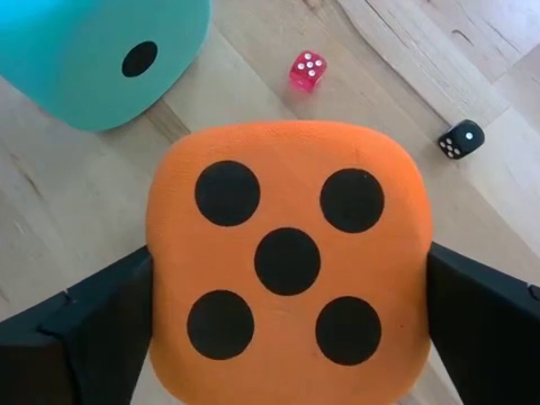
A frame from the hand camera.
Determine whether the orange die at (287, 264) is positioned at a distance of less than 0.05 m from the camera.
No.

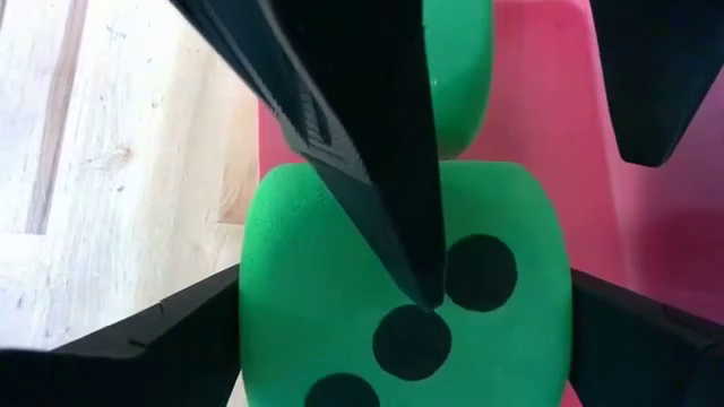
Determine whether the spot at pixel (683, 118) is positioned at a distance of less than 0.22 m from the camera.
Yes.

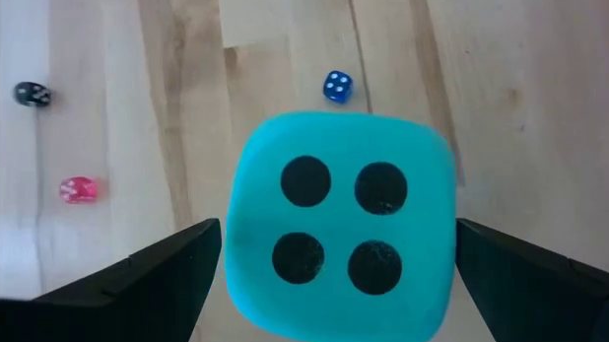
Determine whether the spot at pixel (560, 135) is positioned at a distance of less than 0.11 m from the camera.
No.

